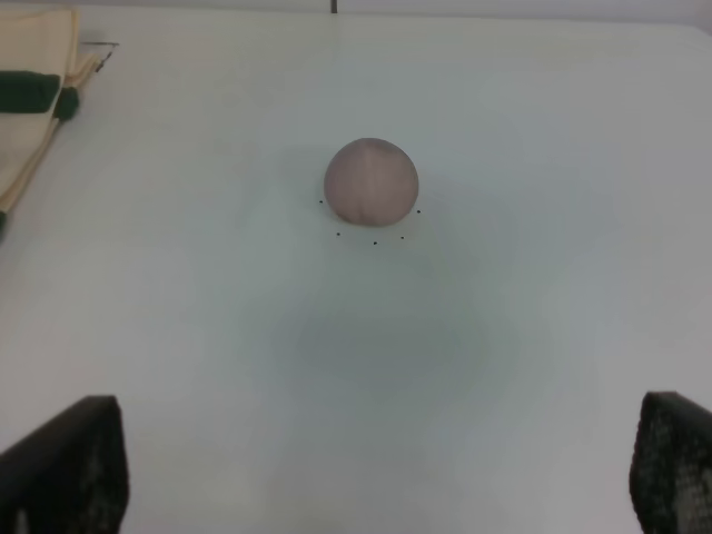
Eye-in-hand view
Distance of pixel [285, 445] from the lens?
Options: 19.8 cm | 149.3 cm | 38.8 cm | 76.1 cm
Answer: 38.8 cm
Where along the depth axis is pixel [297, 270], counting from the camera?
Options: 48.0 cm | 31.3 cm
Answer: 48.0 cm
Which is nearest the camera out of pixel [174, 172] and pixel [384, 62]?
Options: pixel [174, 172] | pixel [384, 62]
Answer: pixel [174, 172]
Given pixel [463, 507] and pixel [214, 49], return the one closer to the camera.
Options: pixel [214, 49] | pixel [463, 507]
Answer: pixel [463, 507]
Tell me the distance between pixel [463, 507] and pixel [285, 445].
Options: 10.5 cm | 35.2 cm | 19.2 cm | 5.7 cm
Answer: 10.5 cm
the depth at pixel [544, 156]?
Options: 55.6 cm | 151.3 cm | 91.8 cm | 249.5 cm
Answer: 55.6 cm
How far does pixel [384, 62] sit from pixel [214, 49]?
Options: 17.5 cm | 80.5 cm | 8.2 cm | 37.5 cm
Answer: 17.5 cm
